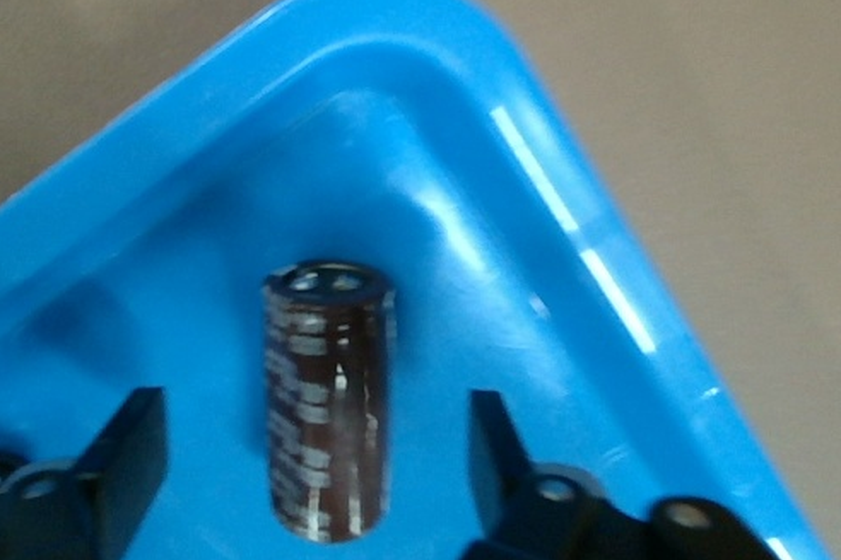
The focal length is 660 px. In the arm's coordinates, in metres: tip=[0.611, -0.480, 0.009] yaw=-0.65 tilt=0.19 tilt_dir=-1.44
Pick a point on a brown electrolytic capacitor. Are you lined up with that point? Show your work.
Brown electrolytic capacitor: pixel (329, 405)
Where the gripper would land: (316, 438)
Offset right in the image ~ 0.002 m
Offset up in the image ~ 0.018 m
Image right, in the arm's axes = (cos(yaw), sin(yaw)) = (cos(-0.65), sin(-0.65)) = (0.796, -0.605)
Image up, in the arm's axes = (-sin(yaw), cos(yaw)) = (0.605, 0.796)
Move = offset right * image right + offset up * image up = 0.002 * (0.796, -0.605) + 0.018 * (0.605, 0.796) = (0.012, 0.013) m
Target = tip + move = (0.611, -0.480) + (0.012, 0.013) = (0.623, -0.467) m
Length of the move = sqrt(0.012**2 + 0.013**2) = 0.018 m
Lined up (within 0.02 m)? 0.018 < 0.02, so yes
